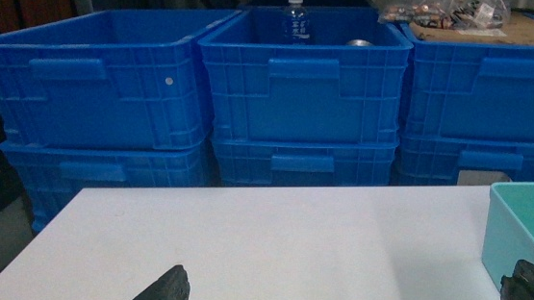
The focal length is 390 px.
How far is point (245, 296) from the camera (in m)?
0.420
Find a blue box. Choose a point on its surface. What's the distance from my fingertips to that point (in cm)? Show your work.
Where the fingertips would meet: pixel (350, 270), depth ≈ 10.0 cm
Blue box: pixel (328, 90), depth ≈ 59.0 cm
Forward = object depth − fingertip depth = 59.0 − 10.0 = 49.0 cm
Right of the fingertips ≈ 0.9 cm
Down from the fingertips ≈ -16.2 cm
Straight-line distance = √(forward² + right² + down²) = √(49.0² + 0.9² + (-16.2)²) = 51.6 cm
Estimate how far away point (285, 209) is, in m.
0.563
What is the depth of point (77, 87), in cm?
55.1
